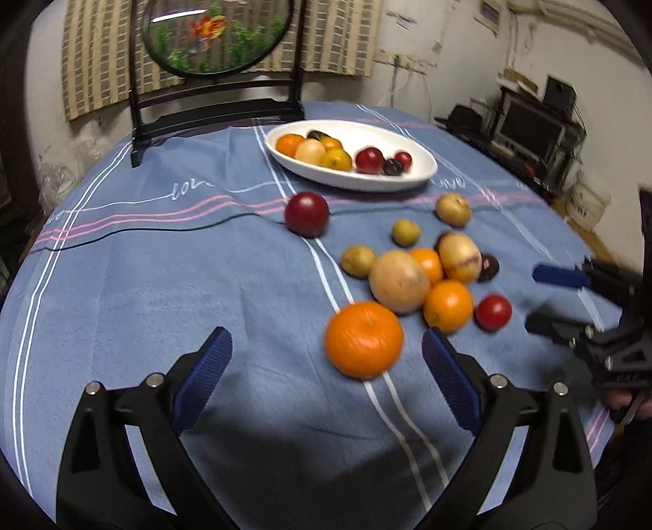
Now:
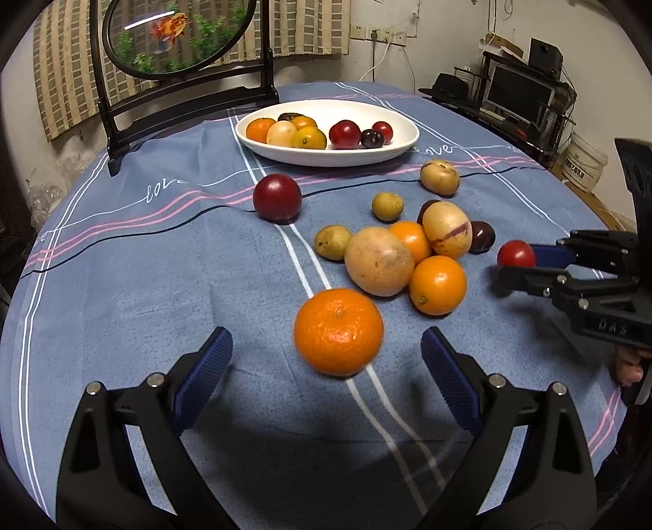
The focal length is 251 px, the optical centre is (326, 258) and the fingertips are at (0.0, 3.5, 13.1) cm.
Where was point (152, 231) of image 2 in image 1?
[178, 229]
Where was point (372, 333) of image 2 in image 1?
[396, 342]
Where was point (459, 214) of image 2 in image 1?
[471, 245]
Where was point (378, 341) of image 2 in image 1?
[399, 350]
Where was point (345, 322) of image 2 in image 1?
[375, 330]
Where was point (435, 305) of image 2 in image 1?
[445, 323]
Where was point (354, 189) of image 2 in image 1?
[375, 213]
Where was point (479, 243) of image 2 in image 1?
[484, 273]
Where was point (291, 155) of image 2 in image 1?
[318, 174]
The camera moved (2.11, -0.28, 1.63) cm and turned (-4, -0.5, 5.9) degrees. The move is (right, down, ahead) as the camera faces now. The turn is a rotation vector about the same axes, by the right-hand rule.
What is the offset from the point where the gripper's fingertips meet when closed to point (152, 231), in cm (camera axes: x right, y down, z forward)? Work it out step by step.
In image 1: (178, 229)
Lens distortion: too large to triangulate
Depth by eye ≈ 19.7 cm
Right of the camera ≈ -16.6 cm
Down from the camera ≈ -2.5 cm
From the fingertips = (right, down, depth) - fingertips = (-16.6, -2.5, 19.7) - (0.0, 3.5, 13.1) = (-16.6, -6.0, 6.6) cm
Would closing now pinch that exact spot? no
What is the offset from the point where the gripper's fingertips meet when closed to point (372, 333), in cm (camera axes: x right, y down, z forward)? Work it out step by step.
In image 1: (396, 342)
Lens distortion: too large to triangulate
Depth by eye ≈ 11.1 cm
Right of the camera ≈ 2.2 cm
Down from the camera ≈ 3.5 cm
From the fingertips = (right, down, depth) - fingertips = (2.2, 3.5, 11.1) - (0.0, 3.5, 13.1) = (2.2, 0.0, -2.0) cm
Would closing now pinch that exact spot? maybe
